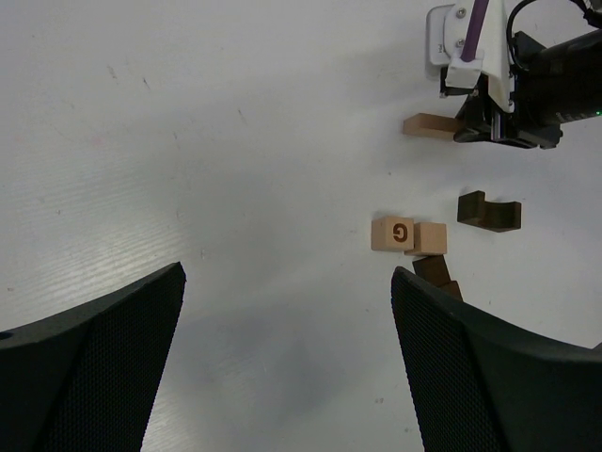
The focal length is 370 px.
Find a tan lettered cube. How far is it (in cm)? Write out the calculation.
Position in the image: (391, 231)
Edges: (372, 234), (413, 234)
Span in the image = 413 - 372 = 41 px
Actual span ≈ 3.8 cm
Depth = focal length * actual span / span in the image = 370 * 3.8 / 41 = 34.3 cm
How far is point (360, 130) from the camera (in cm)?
38.0
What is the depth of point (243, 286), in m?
0.320
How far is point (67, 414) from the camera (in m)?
0.077
